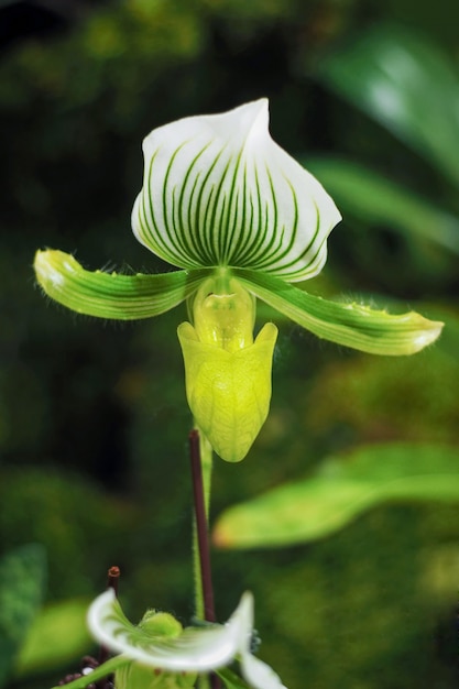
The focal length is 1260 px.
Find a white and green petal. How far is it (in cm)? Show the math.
Location: (231, 198)
Edges: (145, 159), (326, 240)
Apparent span = sqrt((326 - 145)**2 + (240 - 159)**2) = 198 px
Physical span ~ 4.2 cm
Depth = focal length * physical span / apparent span = 1260 * 4.2 / 198 = 26.7 cm
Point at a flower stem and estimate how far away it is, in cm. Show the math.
Location: (200, 523)
Edges: (196, 428), (207, 620)
Apparent span = sqrt((207 - 196)**2 + (620 - 428)**2) = 192 px
Physical span ~ 4.2 cm
Depth = focal length * physical span / apparent span = 1260 * 4.2 / 192 = 27.6 cm
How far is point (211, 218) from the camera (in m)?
0.273
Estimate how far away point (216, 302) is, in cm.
28.8
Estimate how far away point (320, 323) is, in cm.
29.6
